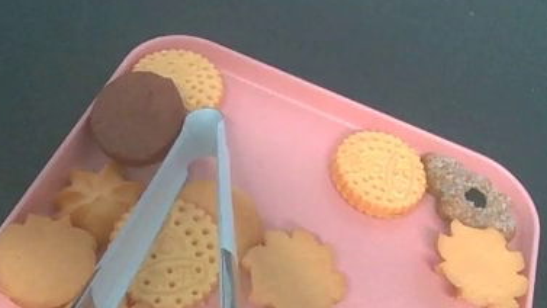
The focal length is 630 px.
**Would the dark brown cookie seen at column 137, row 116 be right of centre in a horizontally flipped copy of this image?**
yes

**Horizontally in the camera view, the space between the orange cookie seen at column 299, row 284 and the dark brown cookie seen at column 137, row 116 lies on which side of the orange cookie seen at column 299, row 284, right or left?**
left

